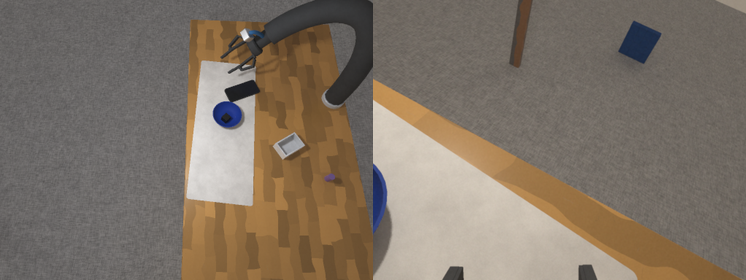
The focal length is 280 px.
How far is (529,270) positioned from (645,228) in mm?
141

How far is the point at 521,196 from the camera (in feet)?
0.990

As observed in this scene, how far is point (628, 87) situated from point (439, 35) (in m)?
1.392

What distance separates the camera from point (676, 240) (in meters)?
1.389

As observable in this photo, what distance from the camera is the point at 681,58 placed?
2.550 meters

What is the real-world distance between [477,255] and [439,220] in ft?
0.164

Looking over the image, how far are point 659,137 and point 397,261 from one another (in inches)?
69.99

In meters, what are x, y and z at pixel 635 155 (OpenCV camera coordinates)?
(0.451, 0.092, 1.669)

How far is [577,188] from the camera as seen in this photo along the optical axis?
1422mm

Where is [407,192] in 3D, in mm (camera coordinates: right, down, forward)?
(-152, 53, 271)

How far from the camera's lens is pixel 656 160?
168.8 centimetres

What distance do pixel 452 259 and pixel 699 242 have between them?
146.8 centimetres

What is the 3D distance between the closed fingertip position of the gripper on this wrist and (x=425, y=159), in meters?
0.202

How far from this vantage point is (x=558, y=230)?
0.950ft

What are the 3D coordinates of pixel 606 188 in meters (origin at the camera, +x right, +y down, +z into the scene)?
(0.242, 0.255, 1.466)

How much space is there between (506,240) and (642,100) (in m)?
1.914

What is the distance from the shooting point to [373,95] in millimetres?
331

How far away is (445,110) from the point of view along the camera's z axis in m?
1.499

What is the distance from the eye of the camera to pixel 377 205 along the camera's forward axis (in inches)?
9.46

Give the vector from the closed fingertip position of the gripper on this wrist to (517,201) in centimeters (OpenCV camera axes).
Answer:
(-2.5, -0.8, 14.9)
